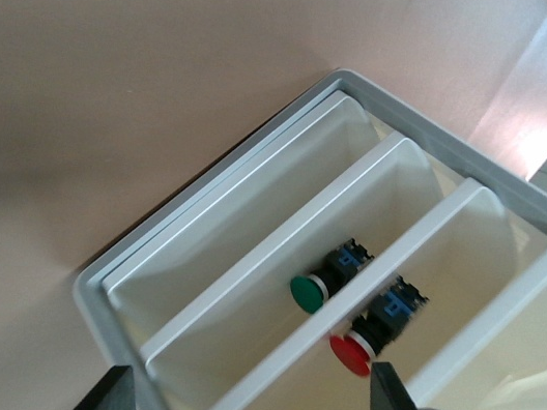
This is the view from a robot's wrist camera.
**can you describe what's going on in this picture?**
a grey bin holding white compartments sits on a shiny, brownish metallic-looking surface. two push buttons with black bodies and blue parts lie in neighbouring compartments, one with a green cap and one with a red cap. dark gripper fingertips poke in along the bottom edge.

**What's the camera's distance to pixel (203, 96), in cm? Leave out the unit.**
28.4

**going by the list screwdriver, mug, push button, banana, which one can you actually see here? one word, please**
button

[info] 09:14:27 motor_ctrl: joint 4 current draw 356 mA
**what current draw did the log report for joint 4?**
the log reported 356 mA for joint 4.

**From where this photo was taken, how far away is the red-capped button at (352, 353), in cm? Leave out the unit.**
29.8

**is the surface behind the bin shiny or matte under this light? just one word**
shiny

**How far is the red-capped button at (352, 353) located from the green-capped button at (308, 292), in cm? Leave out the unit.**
6.6

